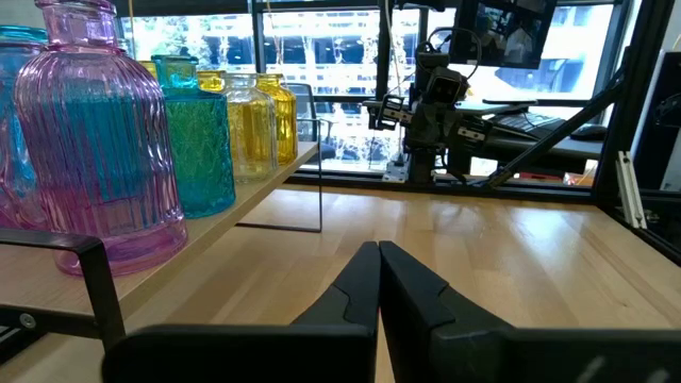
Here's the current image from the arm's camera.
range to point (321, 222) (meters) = 0.596
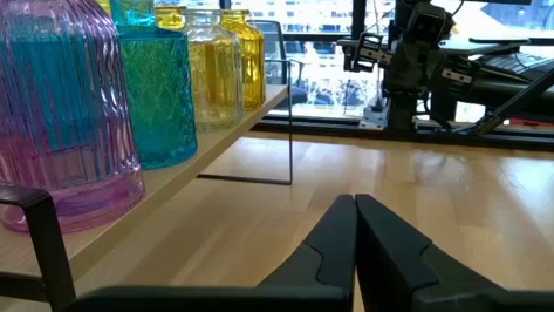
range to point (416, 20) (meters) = 0.529
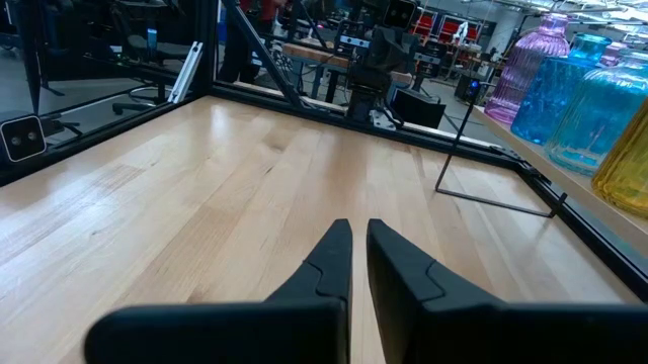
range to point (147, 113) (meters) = 0.562
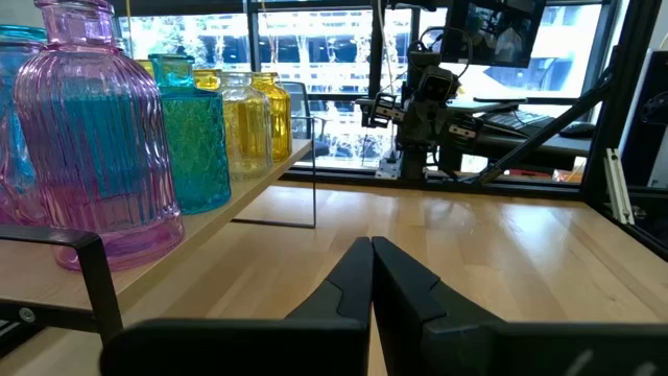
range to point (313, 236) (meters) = 0.536
